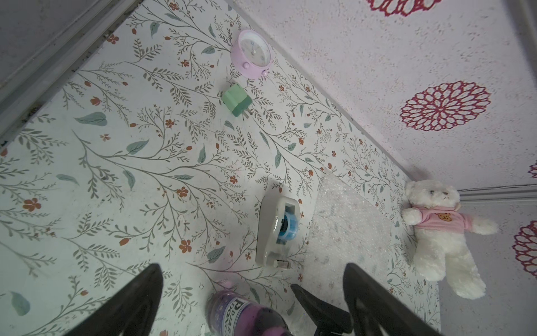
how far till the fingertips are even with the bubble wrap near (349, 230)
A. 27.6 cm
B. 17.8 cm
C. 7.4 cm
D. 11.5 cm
A
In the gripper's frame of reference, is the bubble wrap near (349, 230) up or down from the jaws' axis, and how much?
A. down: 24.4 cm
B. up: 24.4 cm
A
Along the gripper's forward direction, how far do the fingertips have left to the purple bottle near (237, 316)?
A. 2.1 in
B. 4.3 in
A
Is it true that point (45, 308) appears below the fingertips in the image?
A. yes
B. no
A
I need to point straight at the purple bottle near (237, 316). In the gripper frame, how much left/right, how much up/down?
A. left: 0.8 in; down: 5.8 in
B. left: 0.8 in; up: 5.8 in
A
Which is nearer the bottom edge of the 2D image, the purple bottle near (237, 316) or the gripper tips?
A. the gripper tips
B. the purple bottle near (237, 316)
B
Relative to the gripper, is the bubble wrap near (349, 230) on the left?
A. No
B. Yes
A
